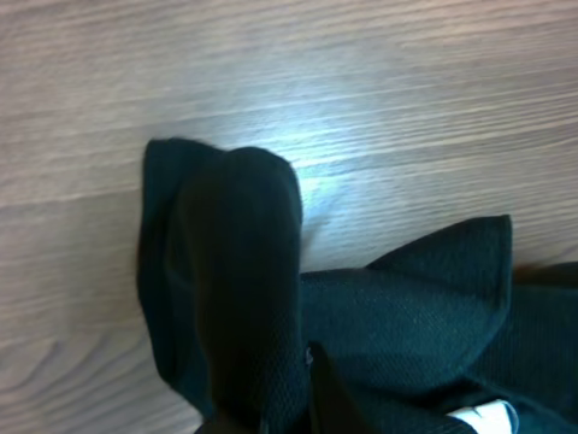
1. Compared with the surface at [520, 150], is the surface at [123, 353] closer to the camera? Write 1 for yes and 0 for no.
1
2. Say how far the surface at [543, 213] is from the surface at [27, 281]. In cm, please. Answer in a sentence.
The surface at [27, 281] lies at a distance from the surface at [543, 213] of about 38.2 cm.
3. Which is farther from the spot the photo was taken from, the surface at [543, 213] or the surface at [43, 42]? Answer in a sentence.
Ranking the surface at [543, 213] and the surface at [43, 42] by depth, the farther comes out as the surface at [543, 213].
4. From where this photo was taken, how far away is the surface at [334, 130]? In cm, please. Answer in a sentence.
In this image, the depth of the surface at [334, 130] is roughly 28.4 cm.
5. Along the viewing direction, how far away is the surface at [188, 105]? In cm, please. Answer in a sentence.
Measured from the camera, the surface at [188, 105] is 26.6 cm away.
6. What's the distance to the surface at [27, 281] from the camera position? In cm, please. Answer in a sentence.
From the lens, the surface at [27, 281] is about 24.9 cm away.
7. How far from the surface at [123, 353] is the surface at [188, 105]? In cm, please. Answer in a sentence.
Going straight from the surface at [188, 105] to the surface at [123, 353] covers 17.2 cm.
